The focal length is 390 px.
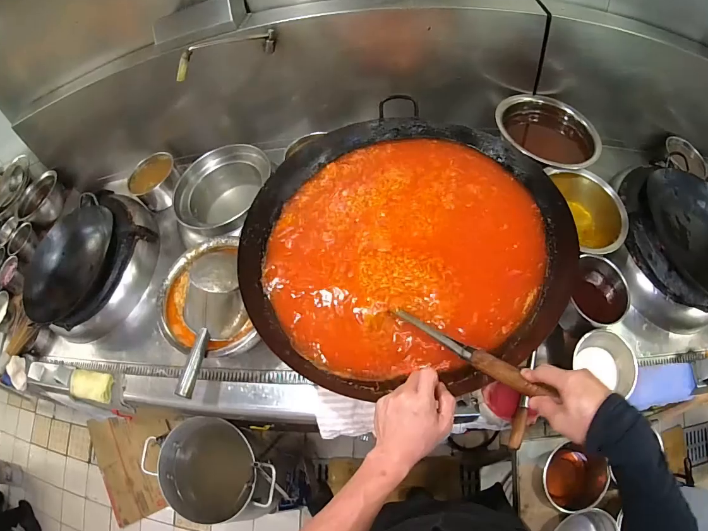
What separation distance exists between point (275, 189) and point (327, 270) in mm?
226

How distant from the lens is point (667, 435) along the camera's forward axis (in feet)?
4.137

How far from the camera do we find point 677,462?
1140 millimetres

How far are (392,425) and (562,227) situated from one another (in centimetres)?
52.7

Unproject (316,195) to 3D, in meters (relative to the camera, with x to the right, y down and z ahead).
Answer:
(-0.085, -0.161, 0.879)

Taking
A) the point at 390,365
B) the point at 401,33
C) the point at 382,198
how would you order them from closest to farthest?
the point at 390,365, the point at 382,198, the point at 401,33

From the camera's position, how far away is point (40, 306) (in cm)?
93.3

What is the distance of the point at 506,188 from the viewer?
82.7 cm

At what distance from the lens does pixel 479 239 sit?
2.543 feet

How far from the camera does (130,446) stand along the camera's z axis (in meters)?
1.499

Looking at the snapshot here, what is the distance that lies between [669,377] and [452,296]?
0.631 meters

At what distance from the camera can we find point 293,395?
0.815 m

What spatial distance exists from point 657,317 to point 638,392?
0.238 meters

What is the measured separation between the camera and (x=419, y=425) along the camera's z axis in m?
0.462

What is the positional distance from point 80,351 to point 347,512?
1.078 metres

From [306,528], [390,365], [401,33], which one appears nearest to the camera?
[306,528]

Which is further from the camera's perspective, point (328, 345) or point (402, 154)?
point (402, 154)

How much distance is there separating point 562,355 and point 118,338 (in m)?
1.271

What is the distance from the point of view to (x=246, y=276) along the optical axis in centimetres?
72.9

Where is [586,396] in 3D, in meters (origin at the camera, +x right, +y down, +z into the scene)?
(0.263, 0.141, 0.361)

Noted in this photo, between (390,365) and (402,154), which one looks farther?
(402,154)

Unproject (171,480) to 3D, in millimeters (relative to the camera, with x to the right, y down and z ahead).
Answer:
(-534, 612, 909)
